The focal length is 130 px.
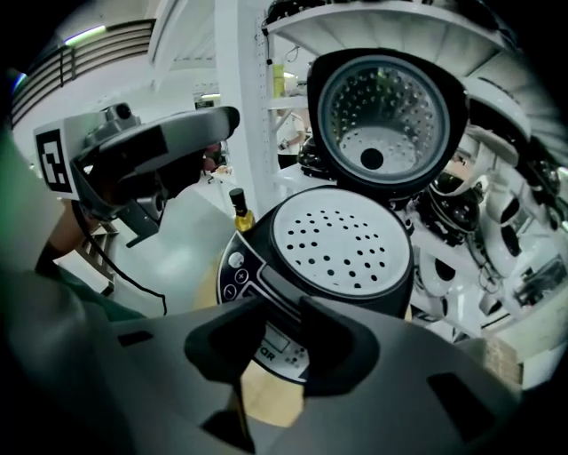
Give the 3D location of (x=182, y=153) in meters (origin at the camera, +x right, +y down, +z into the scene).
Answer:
(-0.064, -0.047, 0.065)

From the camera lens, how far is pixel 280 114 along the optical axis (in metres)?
0.61

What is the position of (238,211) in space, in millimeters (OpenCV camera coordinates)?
(-106, -42, 292)

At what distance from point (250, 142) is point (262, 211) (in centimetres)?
48.5

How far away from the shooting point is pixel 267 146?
27.82 inches

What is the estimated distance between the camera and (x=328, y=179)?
28.93 inches

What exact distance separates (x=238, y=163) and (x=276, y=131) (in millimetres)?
308

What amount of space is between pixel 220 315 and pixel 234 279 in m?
0.08

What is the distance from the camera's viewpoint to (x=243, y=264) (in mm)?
140

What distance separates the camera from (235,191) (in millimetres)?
282

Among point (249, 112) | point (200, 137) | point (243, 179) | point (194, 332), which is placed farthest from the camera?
point (243, 179)

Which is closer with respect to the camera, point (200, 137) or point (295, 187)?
point (200, 137)

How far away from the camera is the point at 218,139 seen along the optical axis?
0.232 feet

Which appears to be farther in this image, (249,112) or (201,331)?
(249,112)

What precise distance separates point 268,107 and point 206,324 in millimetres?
821

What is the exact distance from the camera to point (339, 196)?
268 mm

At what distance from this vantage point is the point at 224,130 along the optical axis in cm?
6.8
